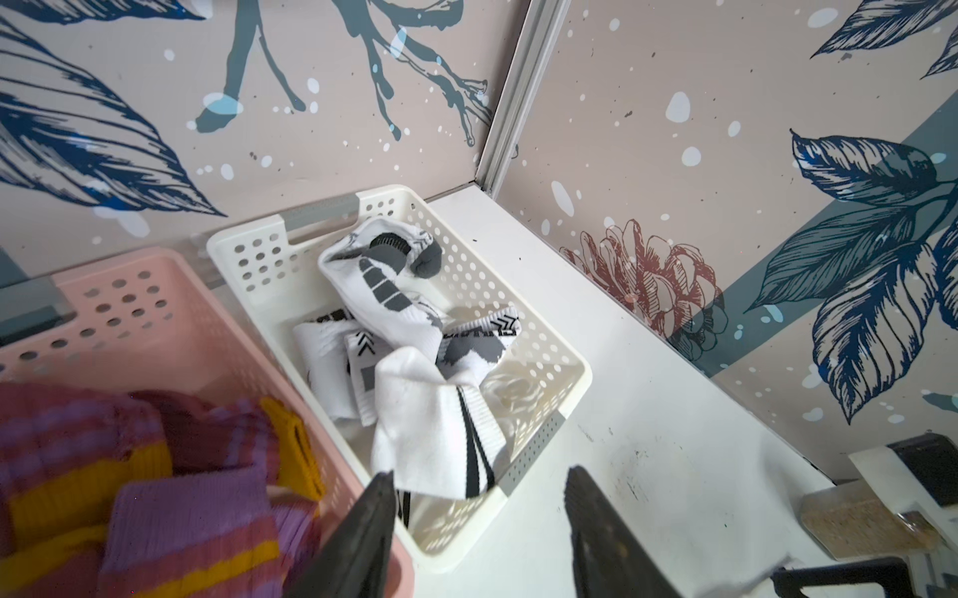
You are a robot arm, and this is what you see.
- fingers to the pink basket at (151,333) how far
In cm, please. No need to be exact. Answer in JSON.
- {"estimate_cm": 33}
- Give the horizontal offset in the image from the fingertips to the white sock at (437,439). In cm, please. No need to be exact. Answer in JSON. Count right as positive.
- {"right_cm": -3}
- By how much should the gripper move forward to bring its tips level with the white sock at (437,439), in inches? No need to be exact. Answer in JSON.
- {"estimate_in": 4}
